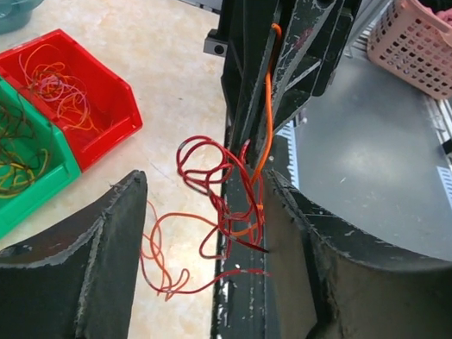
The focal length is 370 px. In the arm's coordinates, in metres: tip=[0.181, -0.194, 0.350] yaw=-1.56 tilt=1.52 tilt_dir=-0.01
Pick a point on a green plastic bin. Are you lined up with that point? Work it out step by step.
Green plastic bin: at (3, 213)
Spot straight below the gripper: (121, 328)
Error right in the image ≈ -0.144 m
Error up in the image ≈ 0.097 m
Image right, in the arm's axes = (cos(yaw), sin(yaw)) = (cos(-1.56), sin(-1.56)) = (0.011, -1.000)
Image up, in the arm's axes = (-sin(yaw), cos(yaw)) = (1.000, 0.011)
Move = error right × image right + error up × image up = -0.144 × (0.011, -1.000) + 0.097 × (1.000, 0.011) = (0.095, 0.145) m
Goal = tip + move = (0.181, -0.194) + (0.095, 0.145) = (0.276, -0.049) m
Length of the move = √(0.095² + 0.145²) = 0.173 m
Lined up (within 0.02 m)? 0.173 ≥ 0.02, so no
